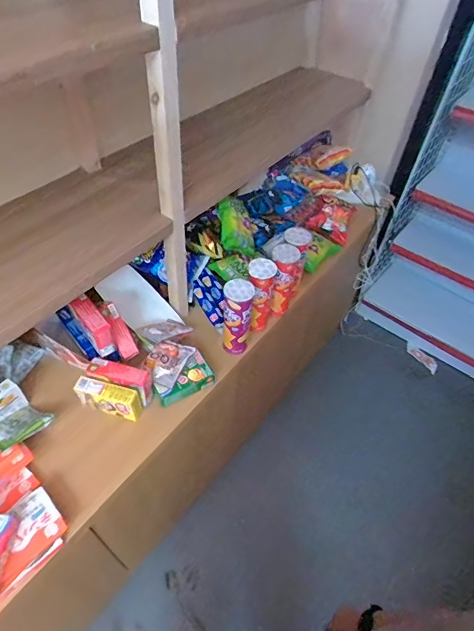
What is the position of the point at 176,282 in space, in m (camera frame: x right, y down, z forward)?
(-0.151, -0.083, 1.018)

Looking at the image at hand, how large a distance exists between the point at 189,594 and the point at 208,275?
41.77 inches

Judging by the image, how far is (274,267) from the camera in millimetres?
995

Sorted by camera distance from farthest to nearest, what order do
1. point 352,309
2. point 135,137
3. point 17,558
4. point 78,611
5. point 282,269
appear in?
point 352,309 > point 78,611 > point 282,269 > point 135,137 > point 17,558

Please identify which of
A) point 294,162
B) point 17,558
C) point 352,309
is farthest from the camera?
point 352,309

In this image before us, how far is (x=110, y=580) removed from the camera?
49.42 inches

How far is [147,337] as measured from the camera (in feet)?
3.283

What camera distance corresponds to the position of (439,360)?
2149mm

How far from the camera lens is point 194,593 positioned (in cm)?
134.9

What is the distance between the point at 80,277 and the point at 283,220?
662 millimetres

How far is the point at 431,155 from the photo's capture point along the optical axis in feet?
6.419

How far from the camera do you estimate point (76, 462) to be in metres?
1.117

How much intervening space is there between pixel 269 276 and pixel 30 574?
763mm

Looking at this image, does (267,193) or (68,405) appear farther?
(267,193)

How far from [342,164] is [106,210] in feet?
3.068

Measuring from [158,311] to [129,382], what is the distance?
0.296 metres

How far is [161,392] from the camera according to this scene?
92.9cm

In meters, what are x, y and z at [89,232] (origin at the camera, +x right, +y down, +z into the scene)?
(-0.395, -0.223, 1.081)

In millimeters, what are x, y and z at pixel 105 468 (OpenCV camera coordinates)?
(-376, 438, 1158)

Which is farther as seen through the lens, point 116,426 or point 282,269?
point 116,426

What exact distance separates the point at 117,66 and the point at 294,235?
0.553m

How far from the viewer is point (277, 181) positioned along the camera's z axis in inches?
53.50

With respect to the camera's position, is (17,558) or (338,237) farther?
(338,237)
